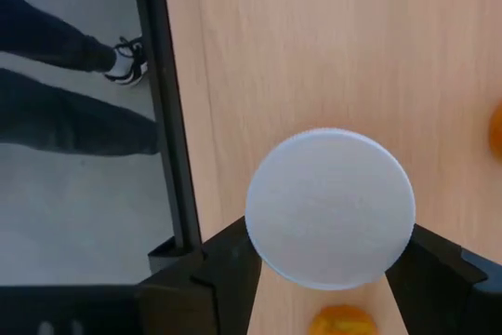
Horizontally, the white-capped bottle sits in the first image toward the right.
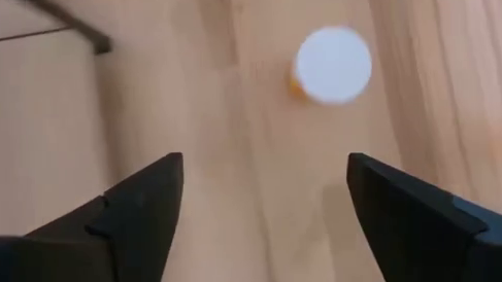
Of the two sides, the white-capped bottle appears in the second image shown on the right.
